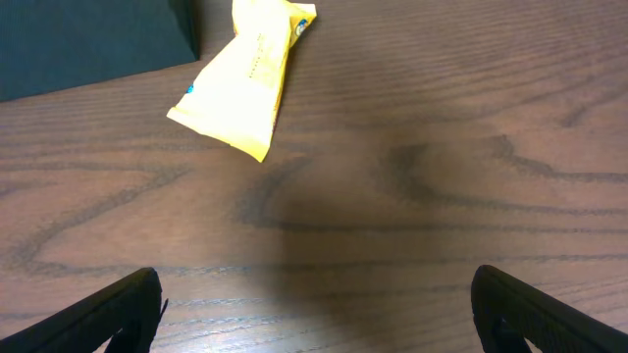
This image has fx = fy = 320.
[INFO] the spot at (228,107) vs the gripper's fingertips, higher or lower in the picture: higher
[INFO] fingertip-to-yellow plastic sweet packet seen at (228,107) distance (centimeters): 14
